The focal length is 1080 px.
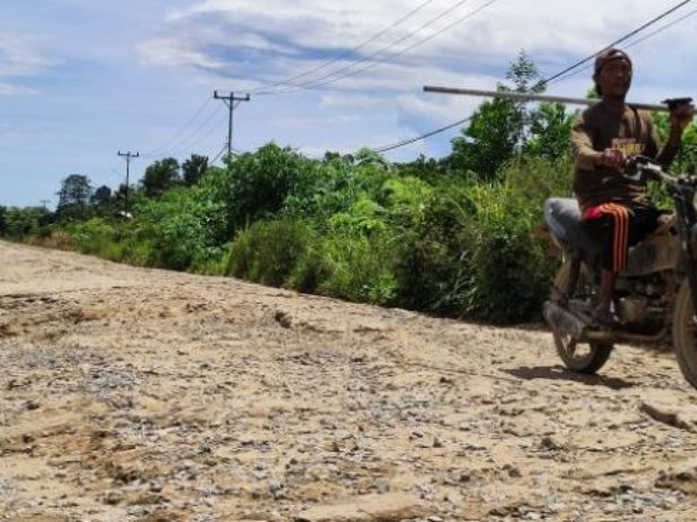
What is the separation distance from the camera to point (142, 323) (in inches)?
407

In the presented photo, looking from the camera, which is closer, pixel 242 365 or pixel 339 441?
pixel 339 441

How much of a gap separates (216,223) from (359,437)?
24.1 metres

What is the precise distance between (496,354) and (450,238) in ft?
15.9

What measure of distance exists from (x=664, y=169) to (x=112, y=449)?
3.71m

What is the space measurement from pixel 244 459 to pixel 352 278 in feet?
35.9

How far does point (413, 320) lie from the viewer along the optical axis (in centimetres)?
1112

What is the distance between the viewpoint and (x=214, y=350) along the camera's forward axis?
8.17 metres

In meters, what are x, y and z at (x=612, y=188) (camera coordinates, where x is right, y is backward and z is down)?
(1.57, -6.37, -0.43)

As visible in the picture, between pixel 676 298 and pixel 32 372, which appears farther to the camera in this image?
pixel 32 372

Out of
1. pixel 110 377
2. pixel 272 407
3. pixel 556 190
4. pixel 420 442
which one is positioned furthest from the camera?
pixel 556 190

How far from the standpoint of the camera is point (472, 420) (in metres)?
5.20

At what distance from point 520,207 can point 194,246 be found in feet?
57.3

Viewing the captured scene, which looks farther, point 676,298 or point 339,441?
point 676,298

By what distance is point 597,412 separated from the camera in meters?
5.15

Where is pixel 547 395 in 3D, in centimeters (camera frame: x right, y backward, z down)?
(107, -577, 73)

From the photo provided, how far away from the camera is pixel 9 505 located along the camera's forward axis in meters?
4.24

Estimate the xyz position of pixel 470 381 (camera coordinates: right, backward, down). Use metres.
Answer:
(0.72, -6.33, 0.71)

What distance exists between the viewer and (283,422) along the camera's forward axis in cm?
528

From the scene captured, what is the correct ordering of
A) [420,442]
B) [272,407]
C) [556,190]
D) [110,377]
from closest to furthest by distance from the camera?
1. [420,442]
2. [272,407]
3. [110,377]
4. [556,190]

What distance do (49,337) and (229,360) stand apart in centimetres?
285

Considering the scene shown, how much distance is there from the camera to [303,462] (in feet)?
14.6

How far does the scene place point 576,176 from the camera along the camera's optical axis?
651cm
